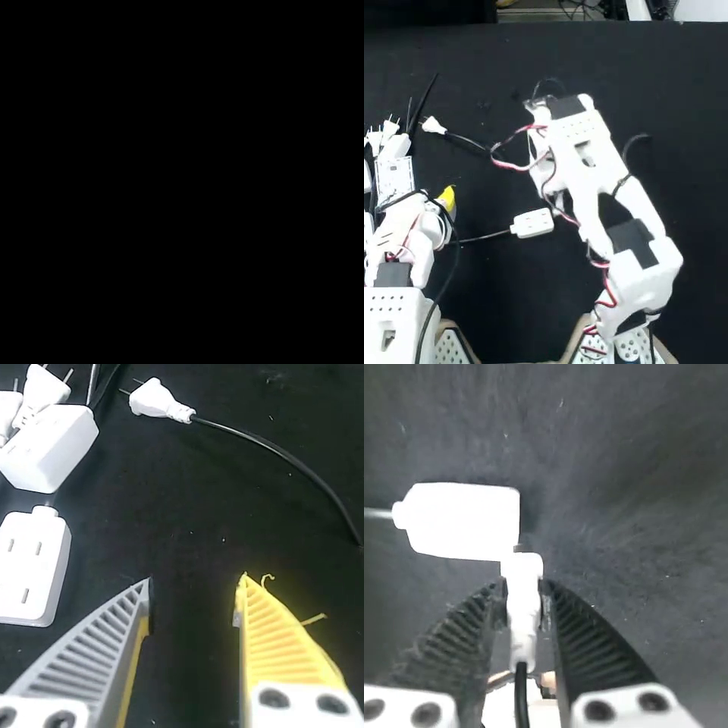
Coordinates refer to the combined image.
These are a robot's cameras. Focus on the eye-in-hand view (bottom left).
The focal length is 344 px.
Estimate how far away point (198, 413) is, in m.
0.23
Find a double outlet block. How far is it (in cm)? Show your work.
Location: (22, 566)
Endpoints: (9, 623), (39, 506)
Apparent span = √((39 - 9)² + (623 - 506)²) = 121 px
Real span ≈ 5.5 cm
Distance from the camera = focal length × real span / apparent span = 344 × 5.5 / 121 = 15.6 cm
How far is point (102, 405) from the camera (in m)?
0.22
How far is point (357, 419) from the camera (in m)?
0.24
